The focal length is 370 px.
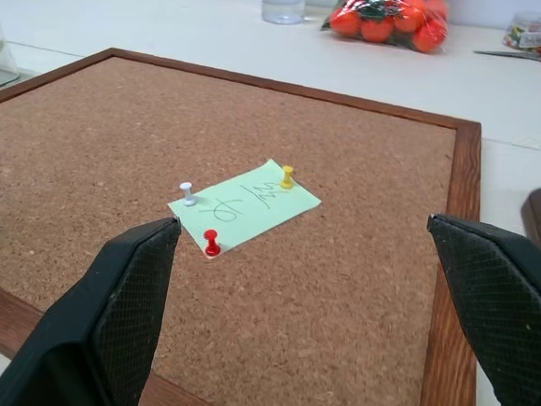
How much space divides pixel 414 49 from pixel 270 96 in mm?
271

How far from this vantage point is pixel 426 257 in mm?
186

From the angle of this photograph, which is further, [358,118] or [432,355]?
[358,118]

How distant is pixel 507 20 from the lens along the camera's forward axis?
582 millimetres

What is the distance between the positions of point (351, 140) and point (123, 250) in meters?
0.226

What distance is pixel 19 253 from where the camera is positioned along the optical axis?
0.180m

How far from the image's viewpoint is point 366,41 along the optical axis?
0.511m

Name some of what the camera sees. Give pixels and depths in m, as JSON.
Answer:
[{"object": "green note", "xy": [244, 205], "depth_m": 0.212}]

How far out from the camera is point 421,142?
0.275 metres

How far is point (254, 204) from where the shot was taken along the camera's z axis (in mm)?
213

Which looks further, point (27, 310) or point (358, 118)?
point (358, 118)

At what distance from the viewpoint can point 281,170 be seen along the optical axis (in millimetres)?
240

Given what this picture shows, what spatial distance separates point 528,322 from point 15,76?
465 mm

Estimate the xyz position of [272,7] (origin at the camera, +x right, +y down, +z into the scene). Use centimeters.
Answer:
(0.3, -31.2, 57.4)

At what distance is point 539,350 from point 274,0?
0.611 m

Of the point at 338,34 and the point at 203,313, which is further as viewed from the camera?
the point at 338,34

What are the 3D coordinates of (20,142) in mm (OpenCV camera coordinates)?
(-181, -44, 260)

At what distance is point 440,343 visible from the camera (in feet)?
0.484
